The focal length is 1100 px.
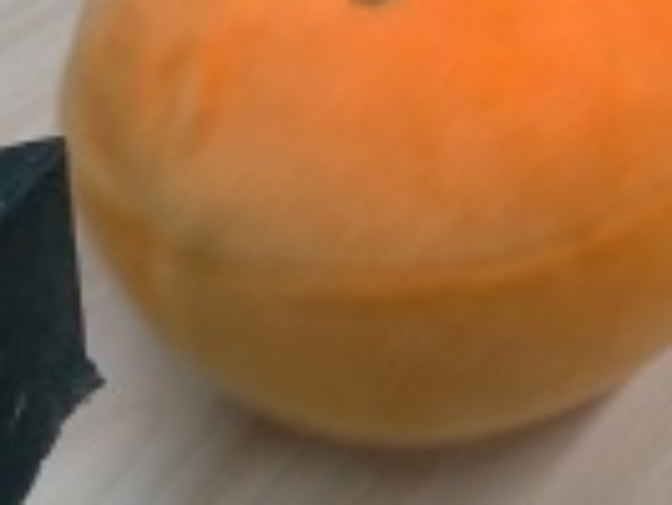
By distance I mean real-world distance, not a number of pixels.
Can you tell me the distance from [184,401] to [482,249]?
94 mm

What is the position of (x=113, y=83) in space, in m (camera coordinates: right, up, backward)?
(-0.030, 0.023, -0.151)

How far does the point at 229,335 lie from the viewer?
160 millimetres

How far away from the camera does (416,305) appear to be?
149 millimetres

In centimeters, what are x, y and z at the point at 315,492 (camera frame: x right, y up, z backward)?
(-0.3, -4.3, -20.8)

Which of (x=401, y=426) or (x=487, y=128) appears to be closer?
(x=487, y=128)

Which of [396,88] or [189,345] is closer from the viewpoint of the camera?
[396,88]

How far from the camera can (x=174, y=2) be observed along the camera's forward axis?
0.485ft

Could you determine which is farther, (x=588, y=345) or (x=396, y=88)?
(x=588, y=345)

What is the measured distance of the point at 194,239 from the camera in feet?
0.490

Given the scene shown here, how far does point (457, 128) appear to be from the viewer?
0.459ft

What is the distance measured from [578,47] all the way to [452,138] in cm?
2.1

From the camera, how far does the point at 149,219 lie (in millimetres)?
153

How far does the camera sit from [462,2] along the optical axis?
0.140m

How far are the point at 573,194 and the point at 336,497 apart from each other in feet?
0.287

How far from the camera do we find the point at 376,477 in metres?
0.209

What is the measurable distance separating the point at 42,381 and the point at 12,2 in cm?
22.9

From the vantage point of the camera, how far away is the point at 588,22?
14.3cm

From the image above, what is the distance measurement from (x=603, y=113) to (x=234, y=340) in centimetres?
6.1

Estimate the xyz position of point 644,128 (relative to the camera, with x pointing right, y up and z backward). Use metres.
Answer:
(0.042, 0.017, -0.146)
